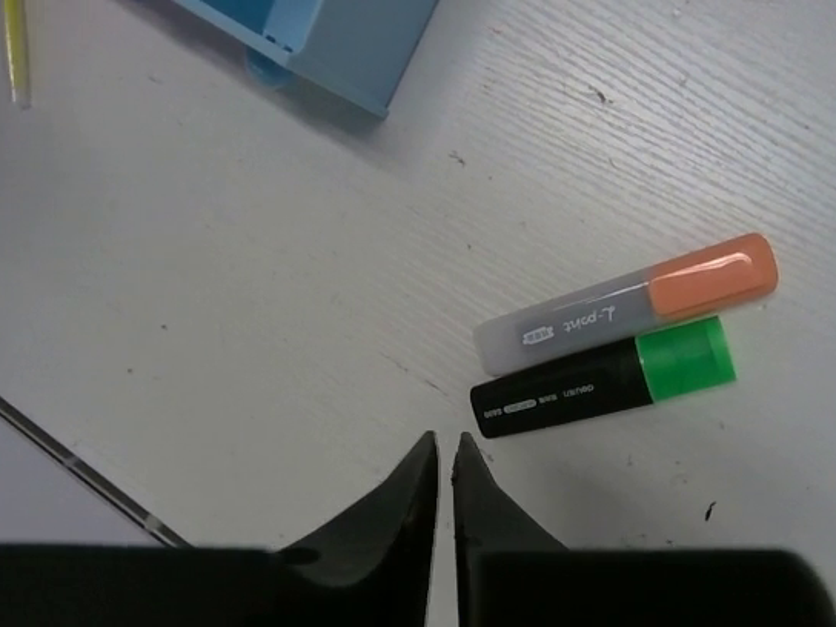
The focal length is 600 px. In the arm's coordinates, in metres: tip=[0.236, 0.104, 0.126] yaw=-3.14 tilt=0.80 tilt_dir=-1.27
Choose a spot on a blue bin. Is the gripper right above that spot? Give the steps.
Blue bin: at (354, 46)
Going straight down, the gripper lands at: (530, 386)
Error right in the image: about -0.060 m
Error up in the image: about 0.124 m
Image right, in the arm's axes = (cos(yaw), sin(yaw)) = (cos(-3.14), sin(-3.14)) = (-1.000, -0.002)
Image up, in the arm's axes = (-sin(yaw), cos(yaw)) = (0.002, -1.000)
Move = error right * image right + error up * image up = -0.060 * (-1.000, -0.002) + 0.124 * (0.002, -1.000) = (0.060, -0.124) m
Target = tip + move = (0.236, 0.104) + (0.060, -0.124) = (0.296, -0.020) m
Length of the move = sqrt(0.060^2 + (-0.124)^2) = 0.138 m
Lined up (within 0.02 m)? 0.138 >= 0.02, so no
